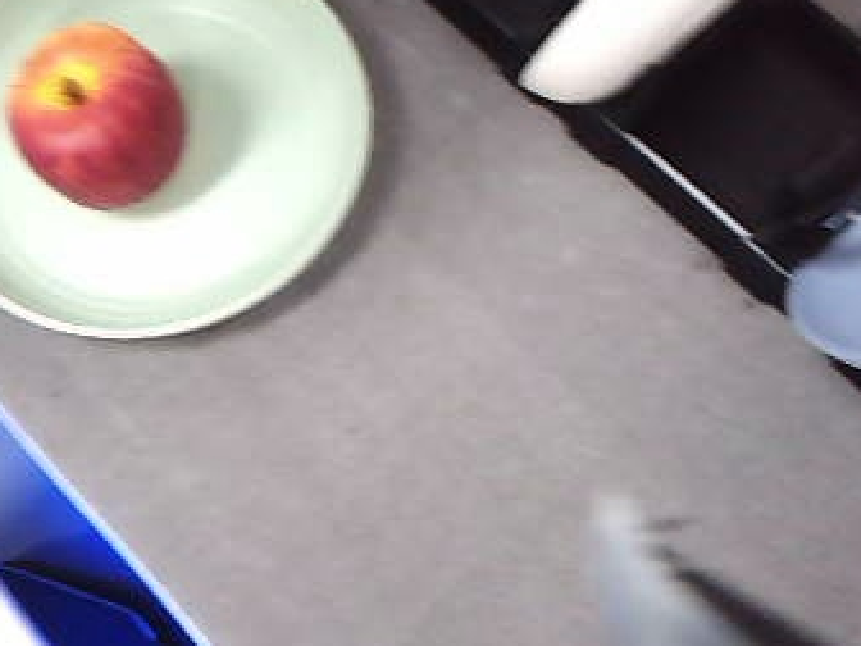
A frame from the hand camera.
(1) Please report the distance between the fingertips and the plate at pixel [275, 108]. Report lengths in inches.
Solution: 16.3 in
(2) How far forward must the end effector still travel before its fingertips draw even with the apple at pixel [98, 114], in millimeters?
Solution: 345 mm
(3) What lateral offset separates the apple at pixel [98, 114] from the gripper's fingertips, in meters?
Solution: left 0.076 m
